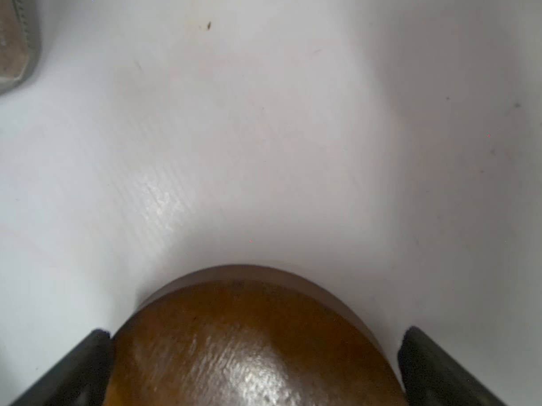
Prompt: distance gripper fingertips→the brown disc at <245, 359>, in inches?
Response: 0.2

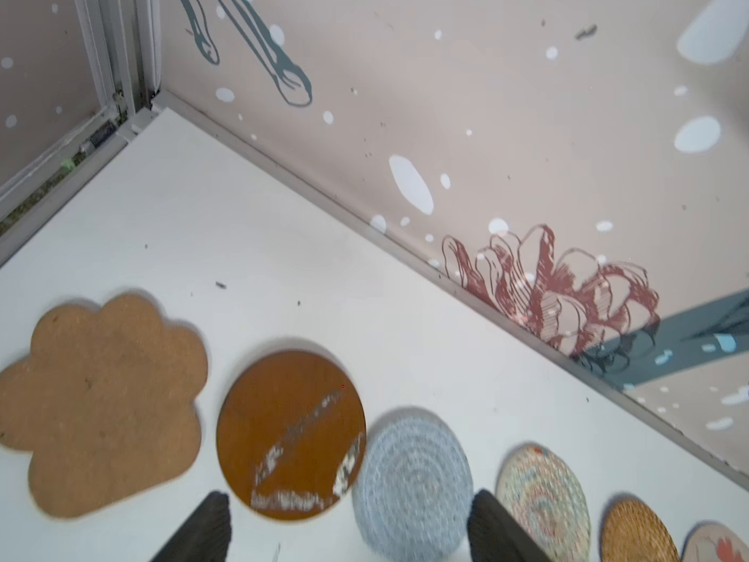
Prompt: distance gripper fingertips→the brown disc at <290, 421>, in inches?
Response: 6.9

